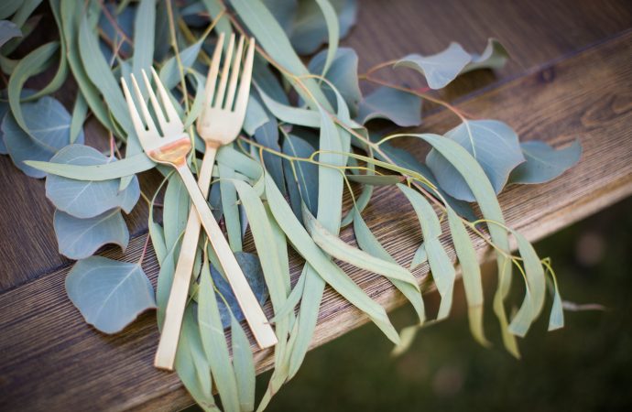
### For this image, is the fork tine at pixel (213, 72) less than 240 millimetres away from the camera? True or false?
False

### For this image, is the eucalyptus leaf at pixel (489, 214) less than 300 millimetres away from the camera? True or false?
False

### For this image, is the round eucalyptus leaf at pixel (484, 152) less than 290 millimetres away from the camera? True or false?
False

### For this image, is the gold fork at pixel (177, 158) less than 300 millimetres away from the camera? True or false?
False

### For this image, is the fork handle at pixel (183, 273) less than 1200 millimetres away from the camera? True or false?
True

